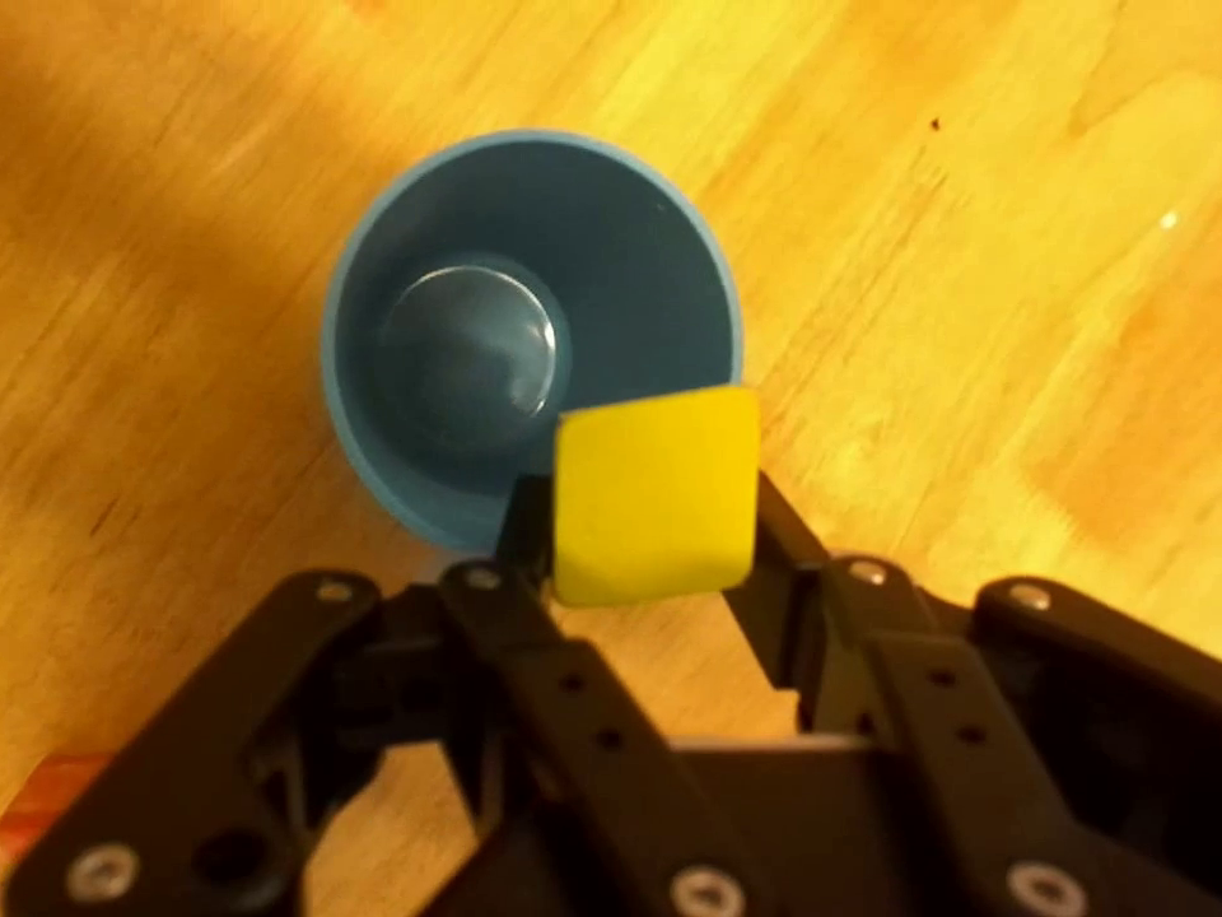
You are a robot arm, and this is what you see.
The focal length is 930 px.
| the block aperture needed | 3.0 cm. |
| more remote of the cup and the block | The cup. |
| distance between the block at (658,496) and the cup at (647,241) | 6.6 cm. |
